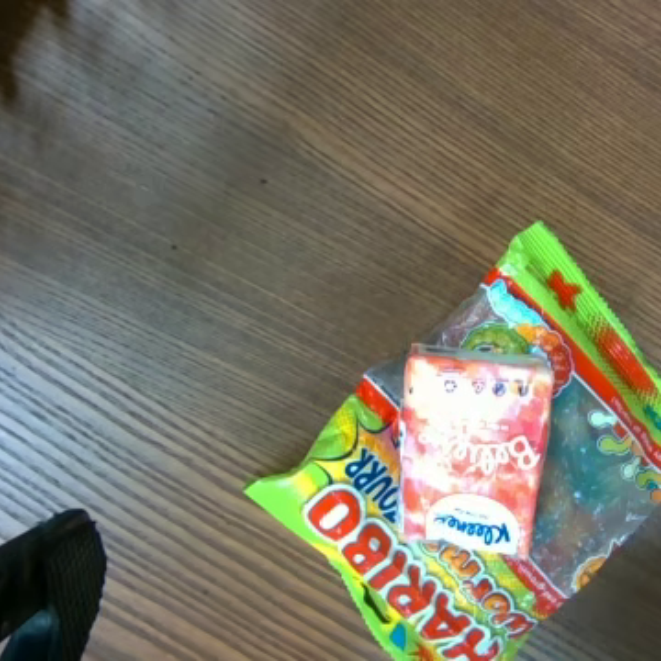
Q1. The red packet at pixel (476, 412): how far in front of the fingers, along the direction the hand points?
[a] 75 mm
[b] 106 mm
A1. b

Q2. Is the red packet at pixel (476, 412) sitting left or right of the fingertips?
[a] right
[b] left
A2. a

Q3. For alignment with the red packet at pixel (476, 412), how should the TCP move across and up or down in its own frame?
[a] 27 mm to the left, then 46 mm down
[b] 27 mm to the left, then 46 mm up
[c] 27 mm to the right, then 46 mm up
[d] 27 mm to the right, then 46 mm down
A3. d

